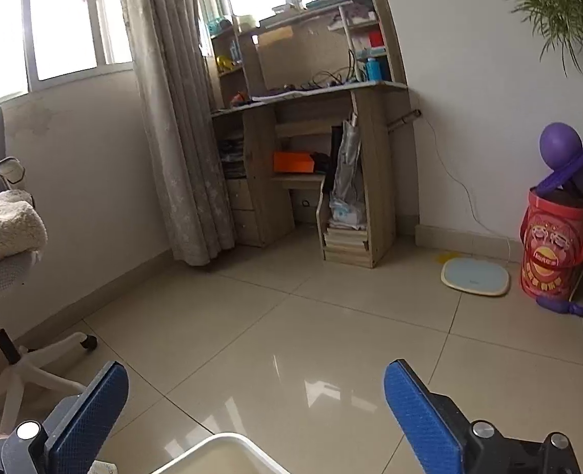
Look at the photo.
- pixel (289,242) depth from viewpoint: 63.7 in
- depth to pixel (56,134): 40.9 in
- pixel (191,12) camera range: 46.9 in
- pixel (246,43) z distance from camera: 60.4 in
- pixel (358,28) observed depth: 44.6 in
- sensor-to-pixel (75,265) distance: 46.1 in
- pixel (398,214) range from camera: 56.7 in
